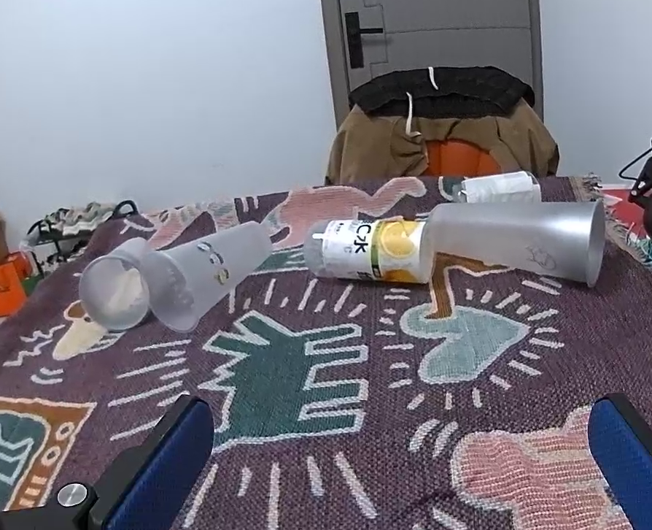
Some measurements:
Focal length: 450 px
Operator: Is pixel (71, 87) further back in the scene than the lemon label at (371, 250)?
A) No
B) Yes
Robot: B
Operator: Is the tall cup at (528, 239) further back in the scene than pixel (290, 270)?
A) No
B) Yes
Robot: A
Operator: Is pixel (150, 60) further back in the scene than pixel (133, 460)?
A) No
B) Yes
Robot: B
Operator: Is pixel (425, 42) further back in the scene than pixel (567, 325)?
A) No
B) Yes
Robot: B
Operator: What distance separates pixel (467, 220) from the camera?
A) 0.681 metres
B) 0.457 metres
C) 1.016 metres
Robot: B
